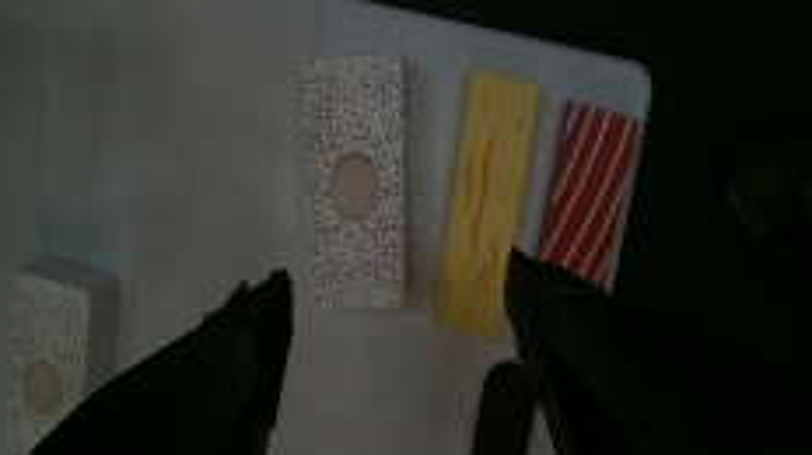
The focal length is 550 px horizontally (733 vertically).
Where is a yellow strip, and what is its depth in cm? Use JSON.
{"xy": [498, 113], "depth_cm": 20.0}
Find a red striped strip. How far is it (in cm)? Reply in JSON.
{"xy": [596, 152], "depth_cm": 19.8}
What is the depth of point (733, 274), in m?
0.208
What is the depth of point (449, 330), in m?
0.224
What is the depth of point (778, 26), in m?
0.195
